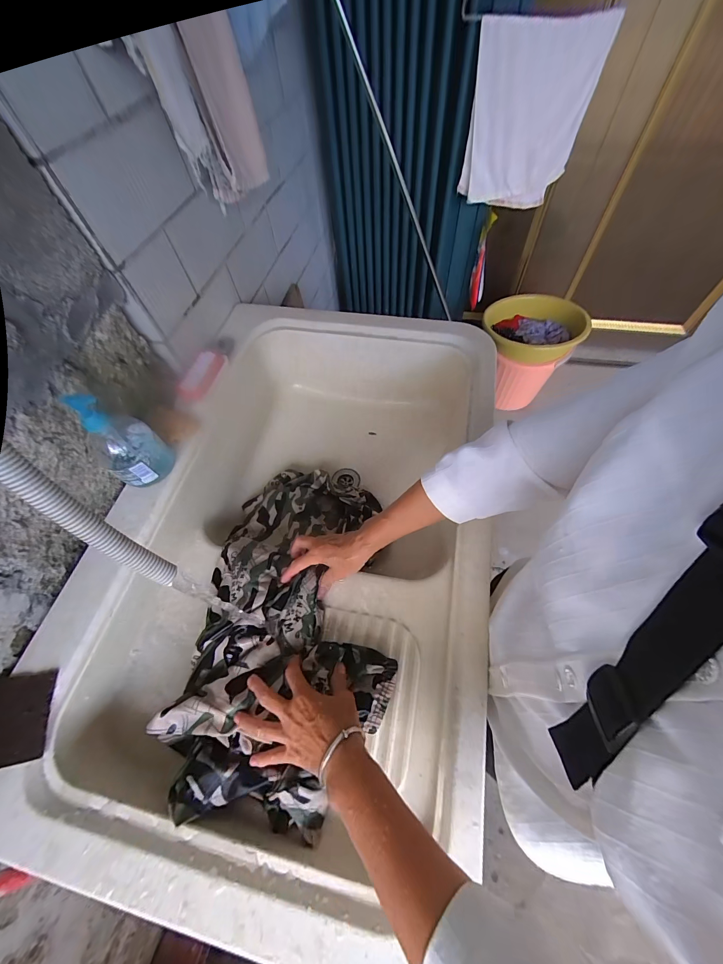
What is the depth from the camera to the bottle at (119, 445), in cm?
48.3
